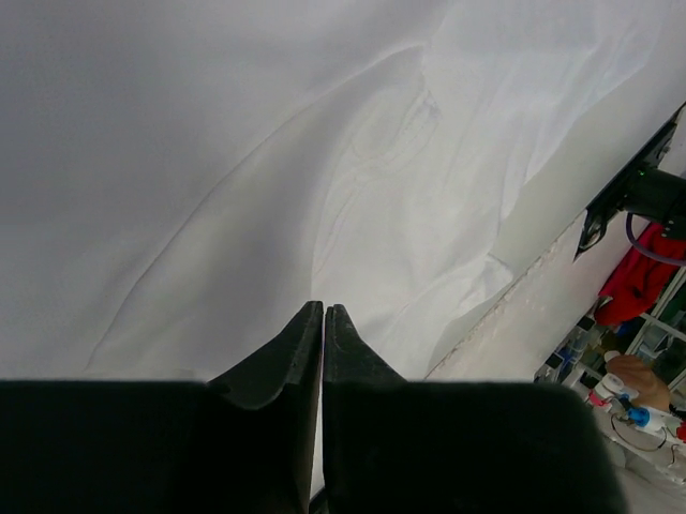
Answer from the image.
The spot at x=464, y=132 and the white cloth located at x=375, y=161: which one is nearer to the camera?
The white cloth located at x=375, y=161, it seems.
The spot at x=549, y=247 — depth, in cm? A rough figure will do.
It's roughly 49 cm from the lens.
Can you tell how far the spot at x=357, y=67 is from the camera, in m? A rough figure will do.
0.17 m, roughly.
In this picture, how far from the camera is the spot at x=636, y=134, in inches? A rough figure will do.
About 19 in from the camera.
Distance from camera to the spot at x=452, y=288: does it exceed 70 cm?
No
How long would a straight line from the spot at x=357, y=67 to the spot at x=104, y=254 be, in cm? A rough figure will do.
~12 cm
